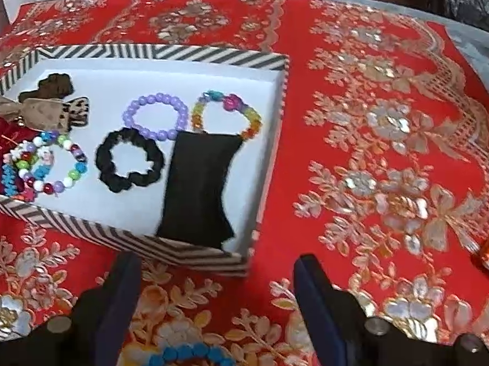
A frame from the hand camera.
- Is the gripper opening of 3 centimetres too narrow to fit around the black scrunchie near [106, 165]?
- yes
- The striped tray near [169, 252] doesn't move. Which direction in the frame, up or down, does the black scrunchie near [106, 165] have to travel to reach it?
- down
